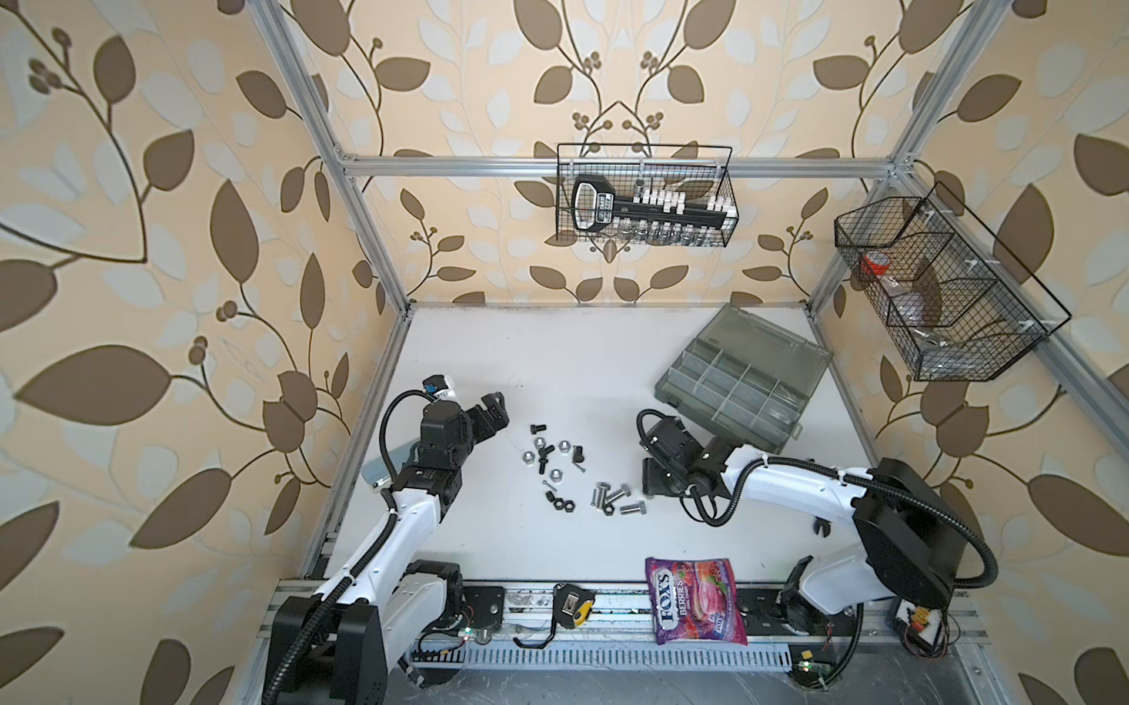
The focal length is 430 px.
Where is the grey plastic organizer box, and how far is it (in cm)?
(746, 376), 105.9 cm
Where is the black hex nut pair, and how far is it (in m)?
(559, 504), 0.875 m
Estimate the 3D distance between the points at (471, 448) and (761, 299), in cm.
93.3
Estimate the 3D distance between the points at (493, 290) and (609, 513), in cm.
68.5
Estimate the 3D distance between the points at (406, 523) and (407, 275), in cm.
82.6
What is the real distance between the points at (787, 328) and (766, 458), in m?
0.712
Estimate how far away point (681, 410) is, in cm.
99.6
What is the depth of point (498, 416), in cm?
78.1
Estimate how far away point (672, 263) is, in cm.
115.0
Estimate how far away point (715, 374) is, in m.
1.034
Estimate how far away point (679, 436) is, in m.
0.692
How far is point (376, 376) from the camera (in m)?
1.141
